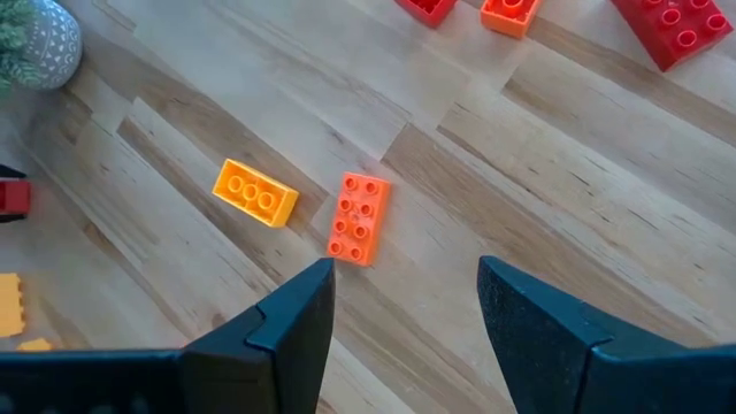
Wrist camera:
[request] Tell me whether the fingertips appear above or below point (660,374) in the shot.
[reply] above
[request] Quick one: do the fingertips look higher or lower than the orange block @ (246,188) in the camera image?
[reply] lower
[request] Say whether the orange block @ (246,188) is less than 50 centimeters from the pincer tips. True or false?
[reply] true
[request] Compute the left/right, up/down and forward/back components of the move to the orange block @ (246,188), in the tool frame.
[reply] left: 11.2 centimeters, then down: 3.3 centimeters, then forward: 18.9 centimeters
